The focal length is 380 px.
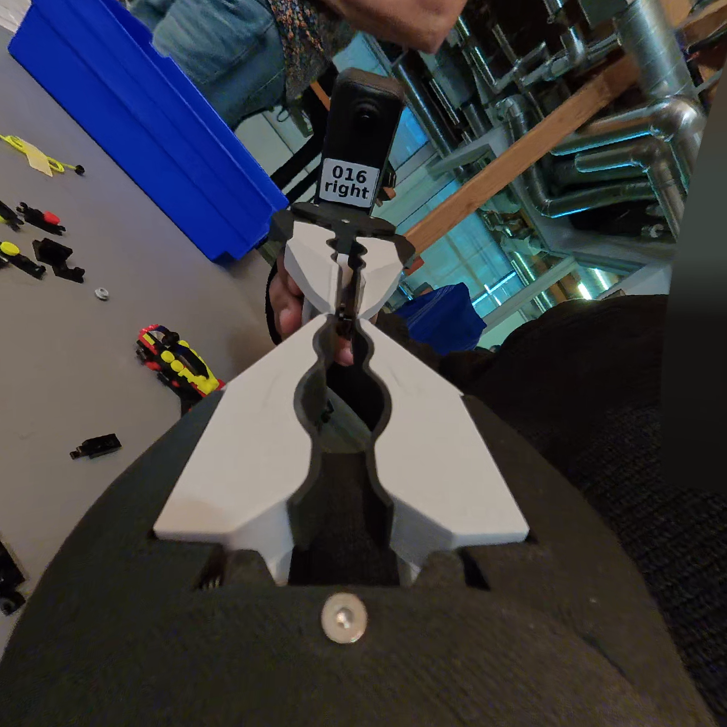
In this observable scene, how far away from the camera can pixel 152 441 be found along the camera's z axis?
0.700ft

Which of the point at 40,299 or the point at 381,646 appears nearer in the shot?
the point at 381,646

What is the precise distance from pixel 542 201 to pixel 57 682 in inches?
174.49

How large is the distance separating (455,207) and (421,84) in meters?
3.302

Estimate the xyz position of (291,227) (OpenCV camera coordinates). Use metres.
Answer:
(-0.041, -0.078, 0.215)

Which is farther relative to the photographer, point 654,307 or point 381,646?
point 654,307

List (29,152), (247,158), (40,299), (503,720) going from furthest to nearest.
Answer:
(247,158) → (29,152) → (40,299) → (503,720)

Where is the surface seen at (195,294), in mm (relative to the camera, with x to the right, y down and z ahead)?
(-166, -68, 370)

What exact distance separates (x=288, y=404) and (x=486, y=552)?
5.1 centimetres

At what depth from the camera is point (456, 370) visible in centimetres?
41.6

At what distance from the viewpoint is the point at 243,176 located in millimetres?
409

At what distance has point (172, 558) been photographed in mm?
60

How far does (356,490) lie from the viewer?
272 millimetres

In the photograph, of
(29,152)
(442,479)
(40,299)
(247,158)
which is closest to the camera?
(442,479)

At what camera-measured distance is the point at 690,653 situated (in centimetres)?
15.2

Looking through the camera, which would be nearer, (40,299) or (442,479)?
(442,479)

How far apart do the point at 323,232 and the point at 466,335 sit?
157.9cm

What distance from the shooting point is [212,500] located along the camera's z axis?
0.226 feet

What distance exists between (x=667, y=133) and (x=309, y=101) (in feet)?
6.418

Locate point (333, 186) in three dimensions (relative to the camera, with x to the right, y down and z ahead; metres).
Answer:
(-0.022, -0.127, 0.272)

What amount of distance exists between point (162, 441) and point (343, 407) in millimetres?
413

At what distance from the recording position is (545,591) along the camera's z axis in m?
0.059

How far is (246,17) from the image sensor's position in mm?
713
